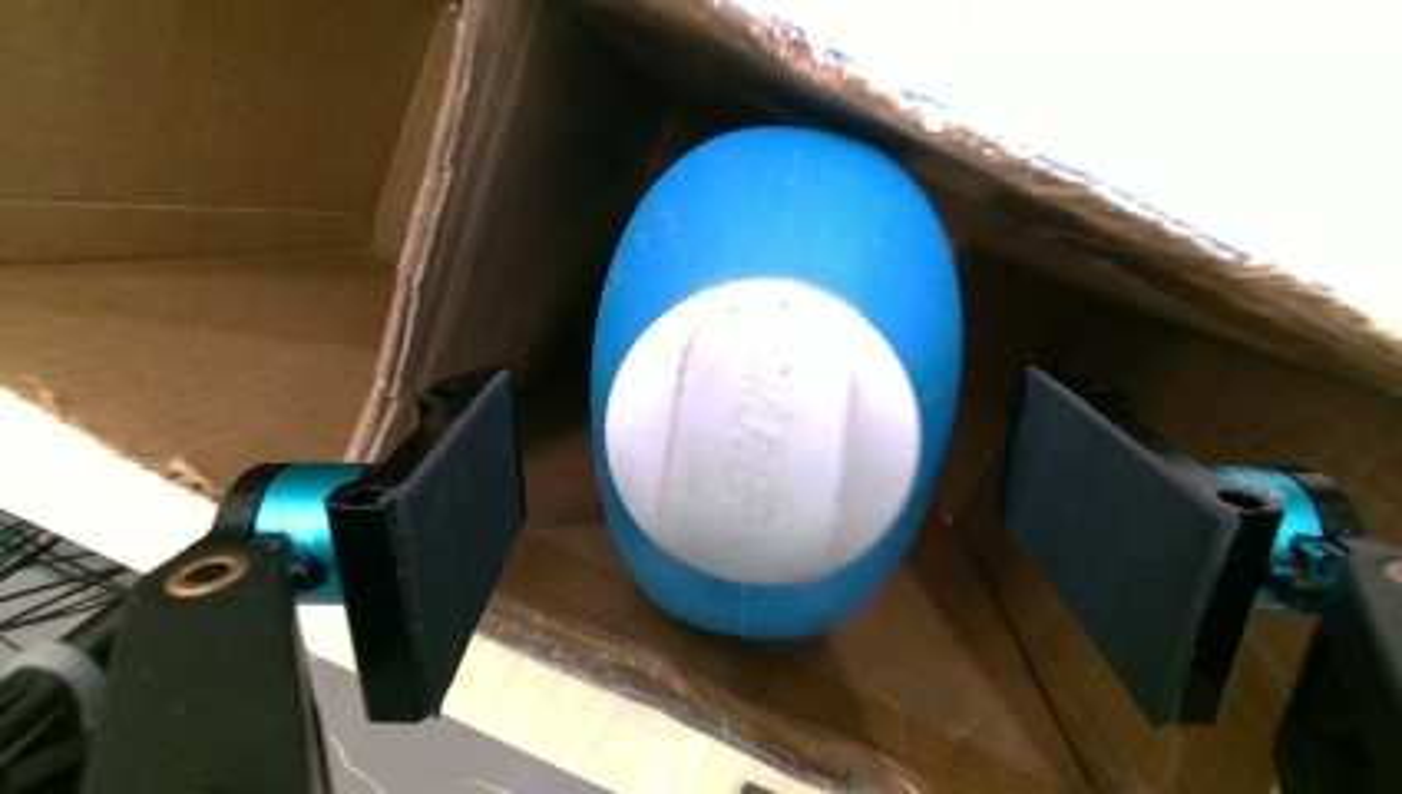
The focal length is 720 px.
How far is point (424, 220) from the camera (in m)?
0.100
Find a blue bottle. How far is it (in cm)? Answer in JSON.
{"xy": [782, 329], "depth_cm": 9.2}
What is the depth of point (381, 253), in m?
0.276
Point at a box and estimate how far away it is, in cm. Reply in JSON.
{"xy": [322, 186], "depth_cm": 23.6}
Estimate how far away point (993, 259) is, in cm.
24.0
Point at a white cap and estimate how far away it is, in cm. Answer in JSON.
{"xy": [762, 415], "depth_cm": 9.5}
